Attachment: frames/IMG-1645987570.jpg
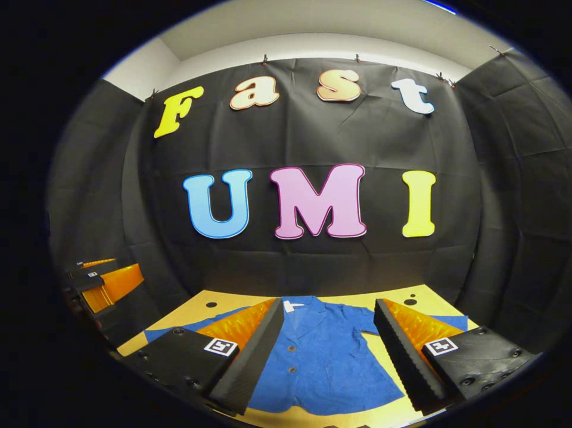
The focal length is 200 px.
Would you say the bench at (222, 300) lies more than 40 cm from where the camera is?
yes
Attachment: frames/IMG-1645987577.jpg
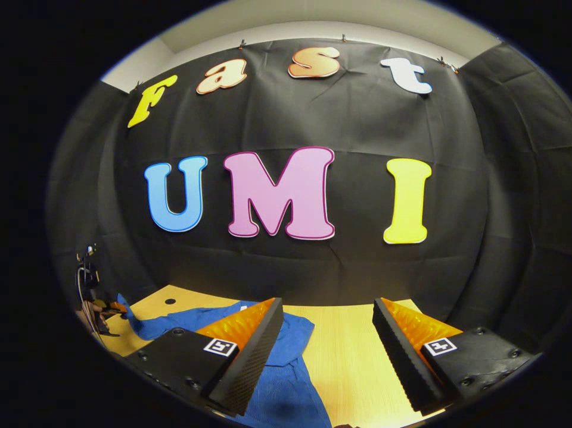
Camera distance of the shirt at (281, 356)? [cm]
36.5
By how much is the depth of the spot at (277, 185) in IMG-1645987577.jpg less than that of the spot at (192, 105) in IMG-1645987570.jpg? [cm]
14.9
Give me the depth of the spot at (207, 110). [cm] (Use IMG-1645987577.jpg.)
59.6
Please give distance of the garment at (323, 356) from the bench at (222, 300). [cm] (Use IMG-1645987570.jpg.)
56.7
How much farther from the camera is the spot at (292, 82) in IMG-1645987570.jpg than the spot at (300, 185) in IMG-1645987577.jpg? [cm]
11.1
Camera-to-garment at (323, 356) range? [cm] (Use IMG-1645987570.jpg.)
36.7
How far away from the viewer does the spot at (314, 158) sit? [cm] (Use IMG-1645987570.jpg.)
70.2
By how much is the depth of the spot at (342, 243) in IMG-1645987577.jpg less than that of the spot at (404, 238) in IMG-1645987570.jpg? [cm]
9.8
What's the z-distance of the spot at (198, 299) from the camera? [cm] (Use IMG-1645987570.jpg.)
77.2
